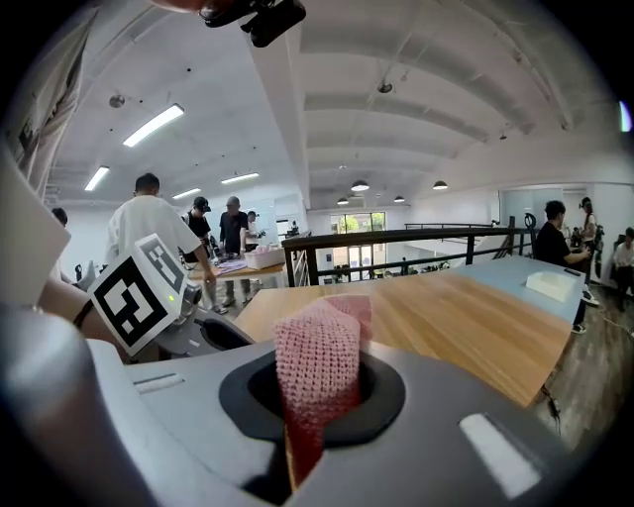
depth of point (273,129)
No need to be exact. Point (273,129) sits about 300 cm away.
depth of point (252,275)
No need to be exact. Point (252,275) sits about 127 cm away.
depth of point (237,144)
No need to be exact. Point (237,144) sits about 327 cm away.
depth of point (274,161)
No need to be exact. Point (274,161) sits about 447 cm away.
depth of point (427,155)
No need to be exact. Point (427,155) sits about 407 cm away.
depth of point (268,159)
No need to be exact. Point (268,159) sits about 434 cm away.
